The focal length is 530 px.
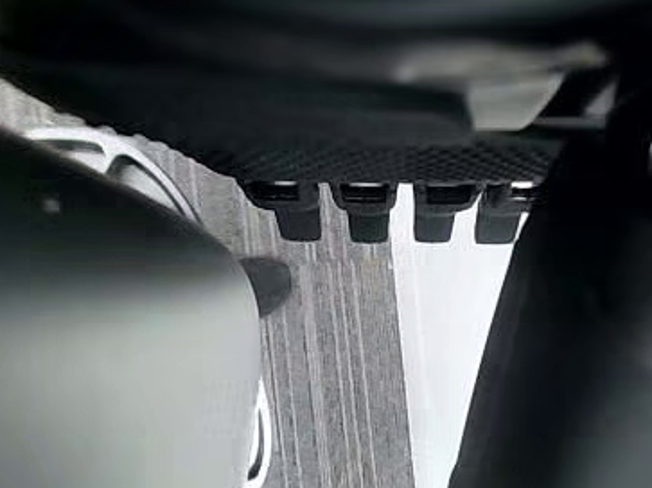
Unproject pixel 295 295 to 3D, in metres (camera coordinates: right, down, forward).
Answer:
(-0.034, 0.060, 0.623)

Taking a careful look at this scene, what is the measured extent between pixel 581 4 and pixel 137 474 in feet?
0.310

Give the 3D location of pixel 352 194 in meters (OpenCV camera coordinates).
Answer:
(0.006, -0.010, 0.114)

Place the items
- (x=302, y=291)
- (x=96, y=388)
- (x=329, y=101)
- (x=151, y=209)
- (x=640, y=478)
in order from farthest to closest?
(x=302, y=291) → (x=151, y=209) → (x=96, y=388) → (x=329, y=101) → (x=640, y=478)

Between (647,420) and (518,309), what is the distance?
0.020m

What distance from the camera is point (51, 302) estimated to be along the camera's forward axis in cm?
8.4

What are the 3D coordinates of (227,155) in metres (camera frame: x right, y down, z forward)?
(-0.014, -0.012, 0.083)

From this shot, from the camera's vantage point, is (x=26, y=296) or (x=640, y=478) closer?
(x=640, y=478)

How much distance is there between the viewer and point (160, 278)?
104 millimetres

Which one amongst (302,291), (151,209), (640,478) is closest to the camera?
(640,478)

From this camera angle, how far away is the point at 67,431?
0.082 meters

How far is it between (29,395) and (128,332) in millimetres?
19

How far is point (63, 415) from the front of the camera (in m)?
0.082

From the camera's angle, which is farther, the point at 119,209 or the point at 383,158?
the point at 119,209

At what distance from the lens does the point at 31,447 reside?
77 mm

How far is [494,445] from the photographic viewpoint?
5.9 cm

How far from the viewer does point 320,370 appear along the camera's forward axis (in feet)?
1.994

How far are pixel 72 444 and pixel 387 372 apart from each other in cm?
55.6

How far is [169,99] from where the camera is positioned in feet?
0.219

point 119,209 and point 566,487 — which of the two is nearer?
point 566,487

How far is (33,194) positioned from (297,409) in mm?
543

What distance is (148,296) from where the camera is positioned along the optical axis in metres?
0.100

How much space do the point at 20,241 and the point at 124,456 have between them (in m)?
0.038
